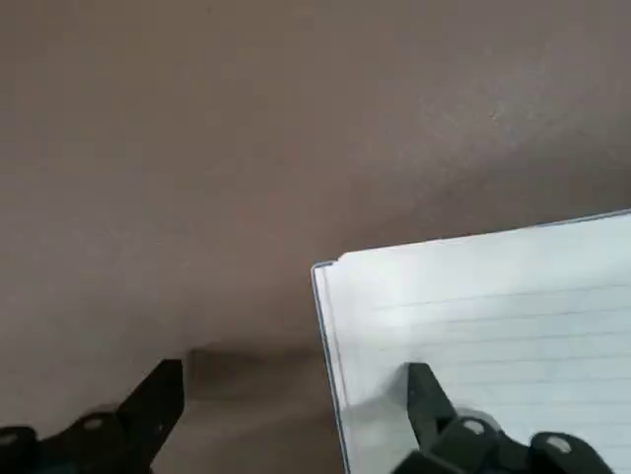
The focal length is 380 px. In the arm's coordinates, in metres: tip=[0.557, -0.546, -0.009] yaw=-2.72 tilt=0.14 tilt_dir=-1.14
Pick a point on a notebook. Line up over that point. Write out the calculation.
Notebook: pixel (516, 316)
Spot straight below the gripper: (296, 366)
Offset right in the picture ≈ 0.081 m
Offset up in the picture ≈ 0.023 m
Picture right, in the arm's axes = (cos(yaw), sin(yaw)) = (cos(-2.72), sin(-2.72)) = (-0.912, -0.409)
Picture up, in the arm's axes = (-sin(yaw), cos(yaw)) = (0.409, -0.912)
Move = offset right × picture right + offset up × picture up = 0.081 × (-0.912, -0.409) + 0.023 × (0.409, -0.912) = (-0.064, -0.054) m
Goal = tip + move = (0.557, -0.546) + (-0.064, -0.054) = (0.493, -0.600) m
Distance to move = √((-0.064)² + (-0.054)²) = 0.084 m
Lined up already (within 0.02 m)? 0.084 ≥ 0.02, so no
